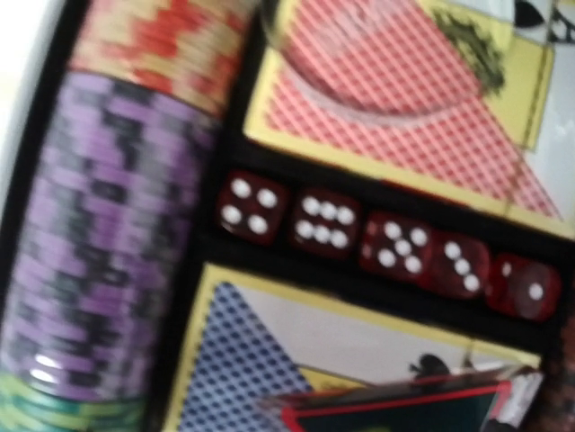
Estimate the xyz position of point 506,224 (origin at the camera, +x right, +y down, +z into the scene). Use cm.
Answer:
(5.9, 0.2, 11.5)

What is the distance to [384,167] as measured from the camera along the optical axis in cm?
10.9

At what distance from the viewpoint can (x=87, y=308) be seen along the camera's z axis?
0.09m

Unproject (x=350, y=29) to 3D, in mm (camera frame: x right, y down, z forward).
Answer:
(17, -46, 107)

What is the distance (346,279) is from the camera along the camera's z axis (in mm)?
115

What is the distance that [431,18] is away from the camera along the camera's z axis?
10.7 cm

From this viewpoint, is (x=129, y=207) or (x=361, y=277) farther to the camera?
(x=361, y=277)

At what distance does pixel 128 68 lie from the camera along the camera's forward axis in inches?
3.58

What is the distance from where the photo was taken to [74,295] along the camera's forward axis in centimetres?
9.1

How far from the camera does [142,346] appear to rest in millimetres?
102

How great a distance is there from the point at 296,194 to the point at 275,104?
23 millimetres

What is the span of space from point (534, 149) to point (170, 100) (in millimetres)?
89

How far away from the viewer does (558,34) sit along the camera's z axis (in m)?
0.11

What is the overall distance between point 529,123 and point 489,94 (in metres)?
0.01

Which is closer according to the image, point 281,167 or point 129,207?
point 129,207

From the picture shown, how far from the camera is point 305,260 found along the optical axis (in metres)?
0.12

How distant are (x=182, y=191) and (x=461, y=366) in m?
0.08

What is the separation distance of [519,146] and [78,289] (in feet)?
0.36

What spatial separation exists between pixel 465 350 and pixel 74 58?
4.63 inches

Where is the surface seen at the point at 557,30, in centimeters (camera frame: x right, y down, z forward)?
(7.3, -5.0, 10.6)
